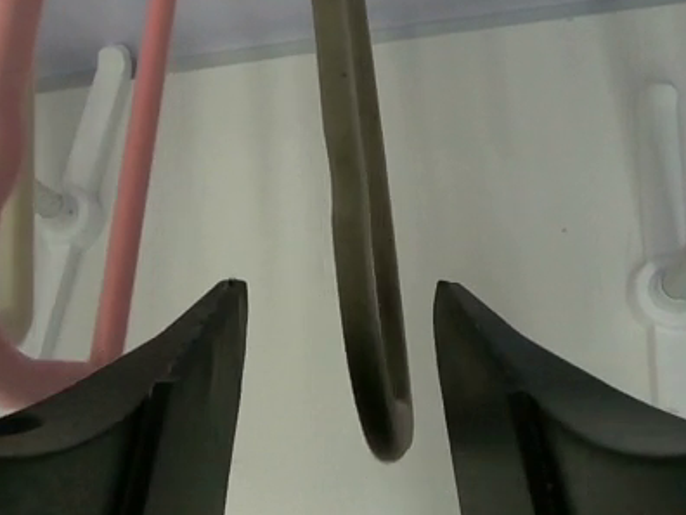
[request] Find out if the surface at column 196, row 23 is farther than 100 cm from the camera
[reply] no
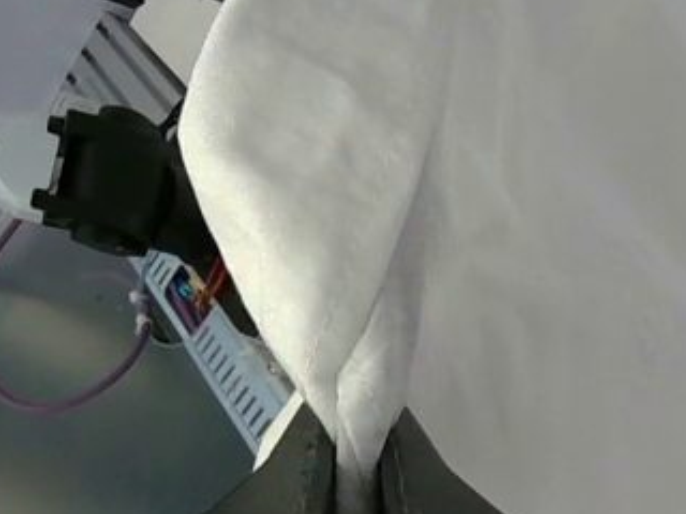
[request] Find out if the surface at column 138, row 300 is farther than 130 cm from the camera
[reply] no
